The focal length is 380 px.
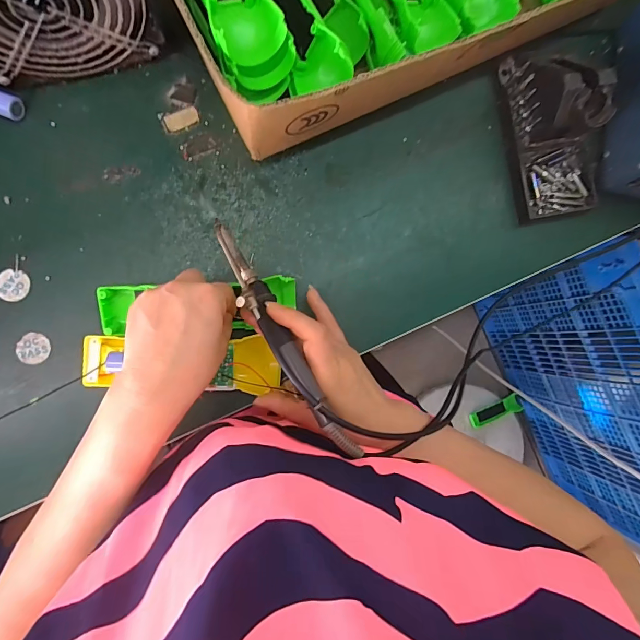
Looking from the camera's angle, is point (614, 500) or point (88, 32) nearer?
point (88, 32)

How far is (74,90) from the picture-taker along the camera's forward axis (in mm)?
337

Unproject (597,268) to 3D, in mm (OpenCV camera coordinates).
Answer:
(489, -91, 674)

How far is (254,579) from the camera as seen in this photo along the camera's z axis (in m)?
0.151

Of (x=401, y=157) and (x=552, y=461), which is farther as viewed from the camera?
(x=552, y=461)

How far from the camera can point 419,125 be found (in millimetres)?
373

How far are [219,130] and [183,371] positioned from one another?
233 millimetres

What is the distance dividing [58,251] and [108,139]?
0.355 feet

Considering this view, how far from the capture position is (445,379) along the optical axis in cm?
106.6

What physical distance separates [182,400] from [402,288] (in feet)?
0.726

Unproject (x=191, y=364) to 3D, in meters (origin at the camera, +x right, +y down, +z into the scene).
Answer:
(-0.082, 0.028, 0.244)

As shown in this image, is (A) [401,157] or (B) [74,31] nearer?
(B) [74,31]

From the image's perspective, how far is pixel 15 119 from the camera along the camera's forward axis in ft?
1.075

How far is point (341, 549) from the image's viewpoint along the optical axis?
0.165 metres

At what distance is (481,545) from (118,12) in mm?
420

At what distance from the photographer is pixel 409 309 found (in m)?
0.364

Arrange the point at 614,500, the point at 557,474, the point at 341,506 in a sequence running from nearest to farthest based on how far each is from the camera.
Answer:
the point at 341,506 → the point at 614,500 → the point at 557,474

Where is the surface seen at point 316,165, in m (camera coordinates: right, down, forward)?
(-0.003, -0.145, 0.360)

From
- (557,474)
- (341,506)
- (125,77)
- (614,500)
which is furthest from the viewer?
(557,474)

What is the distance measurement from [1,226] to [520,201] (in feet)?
1.550

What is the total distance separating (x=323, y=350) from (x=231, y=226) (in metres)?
0.159

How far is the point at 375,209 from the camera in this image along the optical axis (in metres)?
0.368

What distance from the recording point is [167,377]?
235 millimetres
